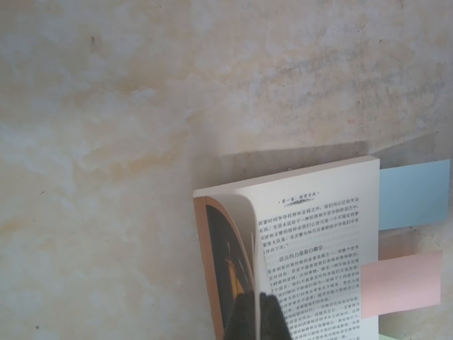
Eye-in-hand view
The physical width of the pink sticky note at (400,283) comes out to 5.0 cm.
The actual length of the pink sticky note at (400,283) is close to 7.6 cm.
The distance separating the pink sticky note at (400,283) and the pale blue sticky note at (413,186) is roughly 8.4 cm.
